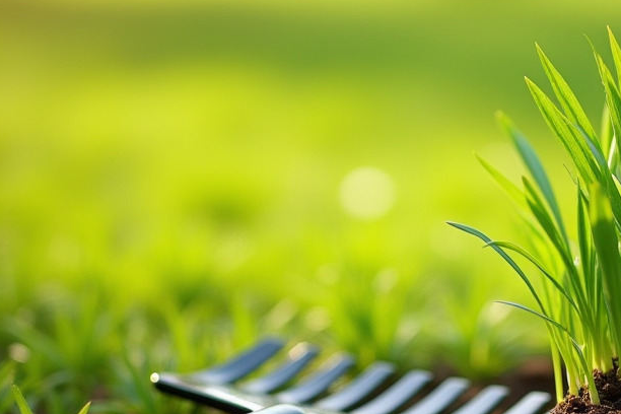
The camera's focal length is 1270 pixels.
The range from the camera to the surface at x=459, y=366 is 54.3 centimetres.
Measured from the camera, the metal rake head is 48.7 centimetres away.
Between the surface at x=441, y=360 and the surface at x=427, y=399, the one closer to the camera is the surface at x=427, y=399.
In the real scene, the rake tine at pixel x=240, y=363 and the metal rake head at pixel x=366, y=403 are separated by 5.0 centimetres, point to point.
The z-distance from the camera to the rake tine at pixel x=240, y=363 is 48.2 centimetres.
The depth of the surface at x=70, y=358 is 50.9 centimetres.
